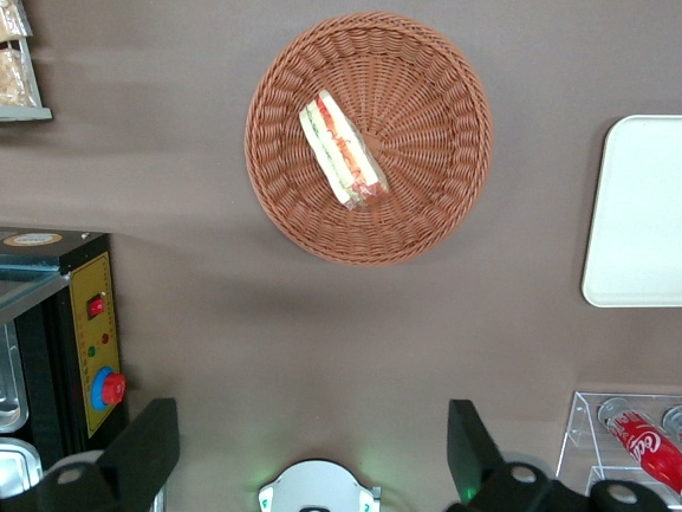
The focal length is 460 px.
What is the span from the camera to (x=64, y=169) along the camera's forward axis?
612 millimetres

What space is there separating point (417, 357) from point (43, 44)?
0.644 meters

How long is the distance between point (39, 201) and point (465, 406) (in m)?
0.670

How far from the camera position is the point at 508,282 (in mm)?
652

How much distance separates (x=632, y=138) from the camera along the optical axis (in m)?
0.590

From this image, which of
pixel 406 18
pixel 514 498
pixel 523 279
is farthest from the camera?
pixel 523 279

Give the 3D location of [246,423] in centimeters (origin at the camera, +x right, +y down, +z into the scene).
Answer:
(-14.9, 26.6, 72.4)

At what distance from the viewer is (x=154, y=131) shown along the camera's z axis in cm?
59.7

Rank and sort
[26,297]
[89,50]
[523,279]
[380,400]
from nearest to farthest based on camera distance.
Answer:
[26,297], [89,50], [523,279], [380,400]

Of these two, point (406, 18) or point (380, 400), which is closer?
point (406, 18)

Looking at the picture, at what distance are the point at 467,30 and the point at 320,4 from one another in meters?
0.181

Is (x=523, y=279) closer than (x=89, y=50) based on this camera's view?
No

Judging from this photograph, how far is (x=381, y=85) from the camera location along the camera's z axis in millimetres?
564

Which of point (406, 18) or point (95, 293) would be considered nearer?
point (406, 18)

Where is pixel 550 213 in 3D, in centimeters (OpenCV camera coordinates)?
(28.7, -5.8, 62.2)

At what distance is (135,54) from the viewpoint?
0.570 meters

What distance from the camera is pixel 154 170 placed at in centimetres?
61.1

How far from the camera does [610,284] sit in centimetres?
64.9

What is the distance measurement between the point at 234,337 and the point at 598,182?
1.817 feet

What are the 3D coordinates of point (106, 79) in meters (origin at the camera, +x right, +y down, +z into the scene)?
(-0.293, -0.221, 0.579)

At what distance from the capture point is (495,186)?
24.09 inches

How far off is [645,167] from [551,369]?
318mm

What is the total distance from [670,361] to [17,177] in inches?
38.41
